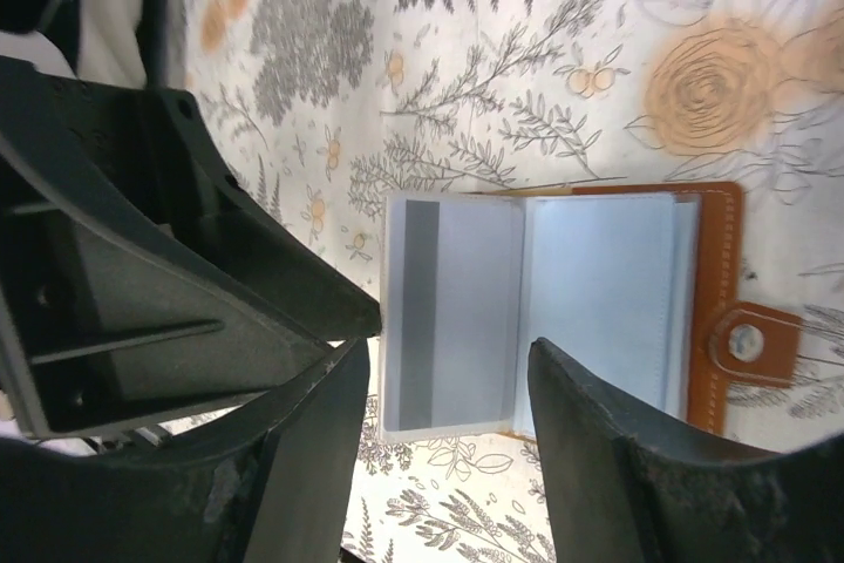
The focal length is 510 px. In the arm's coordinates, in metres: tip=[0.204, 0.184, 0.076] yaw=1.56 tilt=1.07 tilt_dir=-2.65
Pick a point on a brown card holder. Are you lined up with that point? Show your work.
Brown card holder: at (722, 316)
Where the gripper would land if lowered straight down: (563, 333)
Error right in the picture ≈ 0.059 m
Error up in the picture ≈ 0.009 m
Picture right, in the arm's axes = (cos(yaw), sin(yaw)) = (cos(1.56), sin(1.56)) = (0.011, 1.000)
Picture up, in the arm's axes = (-sin(yaw), cos(yaw)) = (-1.000, 0.011)
Move = error right × picture right + error up × picture up = 0.059 × (0.011, 1.000) + 0.009 × (-1.000, 0.011) = (-0.008, 0.059) m
Goal = tip + move = (0.204, 0.184) + (-0.008, 0.059) = (0.196, 0.243) m
Length of the move = √((-0.008)² + 0.059²) = 0.060 m
Lined up (within 0.02 m)? 0.060 ≥ 0.02, so no
